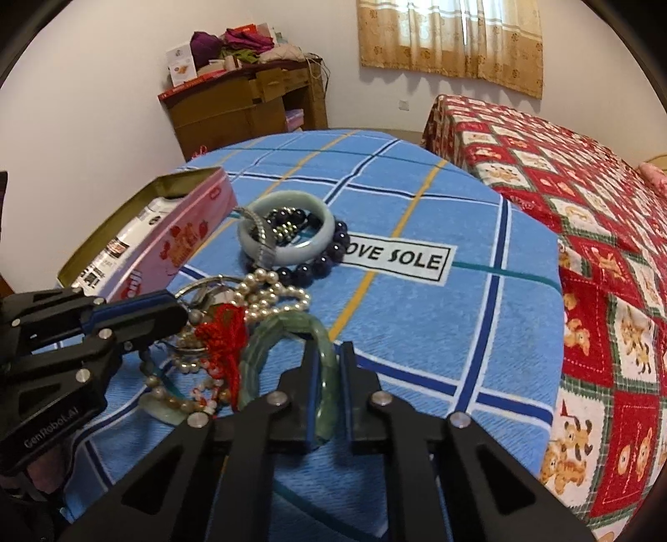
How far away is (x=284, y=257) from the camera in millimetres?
167

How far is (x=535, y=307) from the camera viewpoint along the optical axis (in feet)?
0.347

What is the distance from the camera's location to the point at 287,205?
0.204 m

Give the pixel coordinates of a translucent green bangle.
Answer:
(266, 345)

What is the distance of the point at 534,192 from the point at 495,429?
1.020 ft

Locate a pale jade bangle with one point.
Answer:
(287, 237)

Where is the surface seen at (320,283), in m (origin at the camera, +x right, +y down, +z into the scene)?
(-0.003, -0.001, 0.170)

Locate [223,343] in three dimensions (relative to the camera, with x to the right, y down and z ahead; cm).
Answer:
(-5.0, 2.9, 11.7)

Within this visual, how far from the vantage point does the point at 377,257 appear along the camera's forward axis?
0.174m

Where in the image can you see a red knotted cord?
[221,334]

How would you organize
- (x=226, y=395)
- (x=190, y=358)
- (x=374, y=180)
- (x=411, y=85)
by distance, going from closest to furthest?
(x=226, y=395) < (x=190, y=358) < (x=374, y=180) < (x=411, y=85)

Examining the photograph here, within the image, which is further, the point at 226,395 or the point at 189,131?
the point at 189,131

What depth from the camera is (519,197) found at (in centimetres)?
23.4

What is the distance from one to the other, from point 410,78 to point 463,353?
2200 mm

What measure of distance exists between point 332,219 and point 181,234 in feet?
0.434

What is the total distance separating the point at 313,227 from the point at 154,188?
25.5cm

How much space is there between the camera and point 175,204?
0.288 metres

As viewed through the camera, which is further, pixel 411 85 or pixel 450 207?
pixel 411 85

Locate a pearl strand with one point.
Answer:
[266, 296]

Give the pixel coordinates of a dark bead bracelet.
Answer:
(325, 263)

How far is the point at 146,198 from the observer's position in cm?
27.4

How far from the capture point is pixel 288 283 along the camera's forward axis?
0.168 metres

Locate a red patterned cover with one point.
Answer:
(583, 249)
